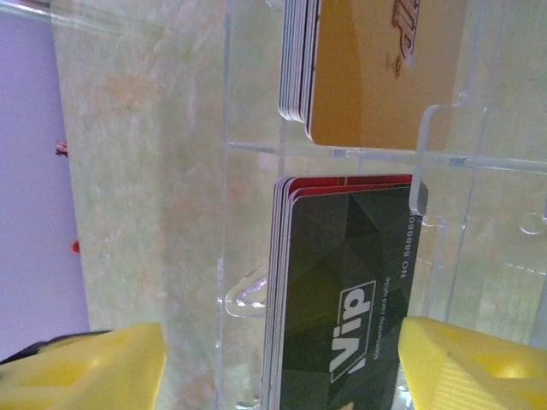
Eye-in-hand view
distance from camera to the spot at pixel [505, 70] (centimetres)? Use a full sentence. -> Measured from the camera, the spot at pixel [505, 70] is 12.6 centimetres away.
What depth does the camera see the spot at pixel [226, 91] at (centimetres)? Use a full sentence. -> From where the picture was taken, the spot at pixel [226, 91] is about 24.4 centimetres away.
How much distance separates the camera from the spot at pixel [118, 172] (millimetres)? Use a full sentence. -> The spot at pixel [118, 172] has a depth from the camera of 408 millimetres.
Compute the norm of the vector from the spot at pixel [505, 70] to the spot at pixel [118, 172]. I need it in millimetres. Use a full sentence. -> The distance separating the spot at pixel [505, 70] and the spot at pixel [118, 172] is roughly 399 millimetres.
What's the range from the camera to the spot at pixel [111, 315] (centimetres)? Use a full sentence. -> In this image, the depth of the spot at pixel [111, 315] is roughly 48.4 centimetres.
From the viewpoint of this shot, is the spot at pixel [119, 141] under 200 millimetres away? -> No.
